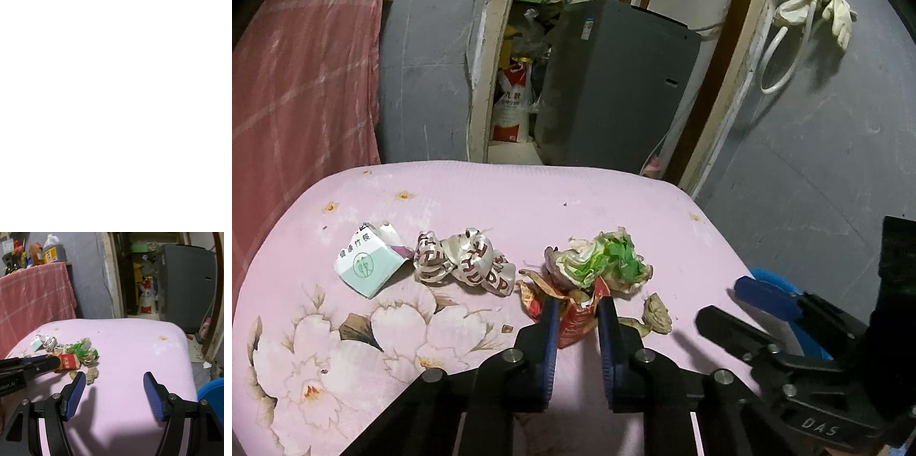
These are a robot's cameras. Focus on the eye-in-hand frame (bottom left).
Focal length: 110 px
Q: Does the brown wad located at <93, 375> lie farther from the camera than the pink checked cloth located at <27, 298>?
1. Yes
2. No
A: 2. No
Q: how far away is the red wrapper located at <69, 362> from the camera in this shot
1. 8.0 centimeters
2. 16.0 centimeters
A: 2. 16.0 centimeters
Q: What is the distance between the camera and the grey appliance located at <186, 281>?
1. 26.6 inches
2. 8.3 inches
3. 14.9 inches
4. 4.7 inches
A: 1. 26.6 inches
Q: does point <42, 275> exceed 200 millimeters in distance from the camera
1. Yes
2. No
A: 1. Yes
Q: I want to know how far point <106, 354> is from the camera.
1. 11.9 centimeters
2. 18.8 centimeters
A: 2. 18.8 centimeters
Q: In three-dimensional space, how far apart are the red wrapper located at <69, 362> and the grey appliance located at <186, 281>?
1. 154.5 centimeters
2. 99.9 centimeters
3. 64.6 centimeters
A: 2. 99.9 centimeters
